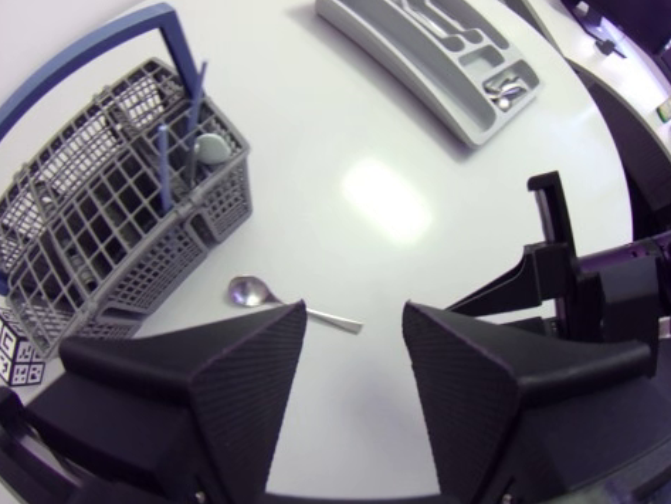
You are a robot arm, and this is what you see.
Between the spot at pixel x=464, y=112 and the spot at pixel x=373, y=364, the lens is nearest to the spot at pixel x=373, y=364.
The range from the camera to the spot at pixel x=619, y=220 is 434 millimetres.
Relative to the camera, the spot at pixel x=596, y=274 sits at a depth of 129 millimetres.
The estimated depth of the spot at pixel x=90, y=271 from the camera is 169 millimetres.
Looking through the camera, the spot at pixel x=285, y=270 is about 312 millimetres away.
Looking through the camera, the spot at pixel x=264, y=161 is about 335 millimetres away.
